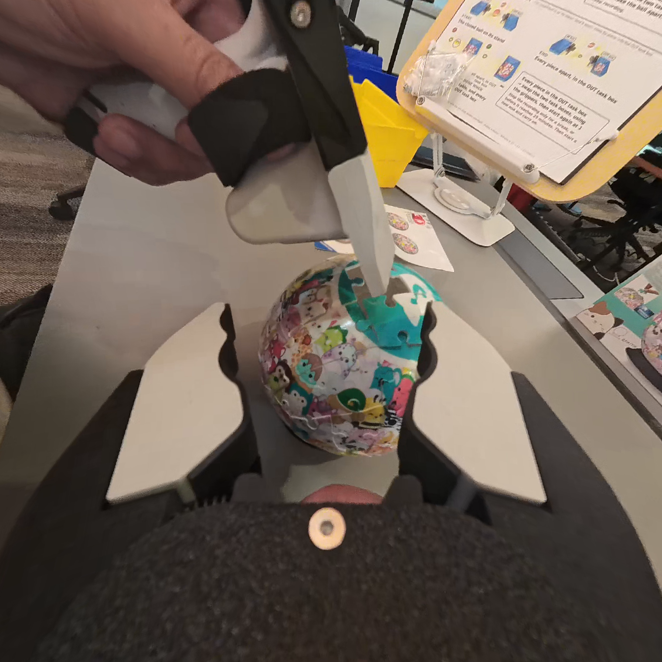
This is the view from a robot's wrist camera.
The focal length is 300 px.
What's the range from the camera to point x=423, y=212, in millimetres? It's about 516 mm away.
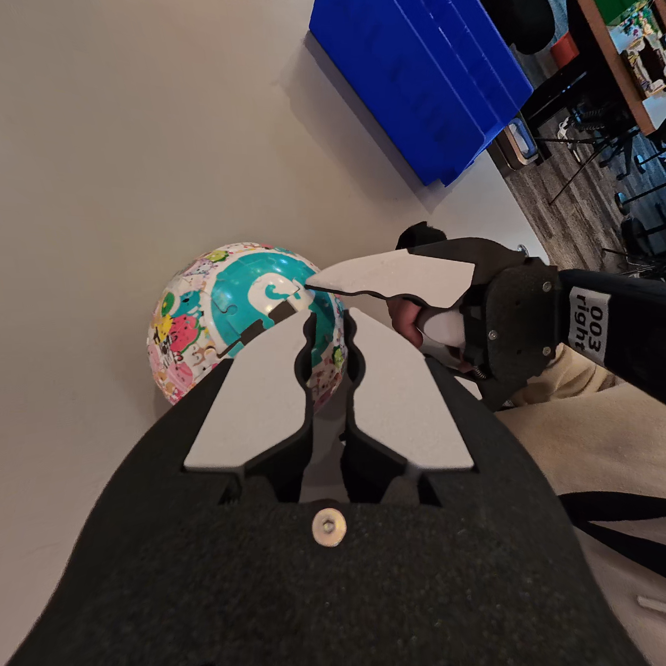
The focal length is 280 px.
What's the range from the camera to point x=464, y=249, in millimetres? It's about 152 mm away.
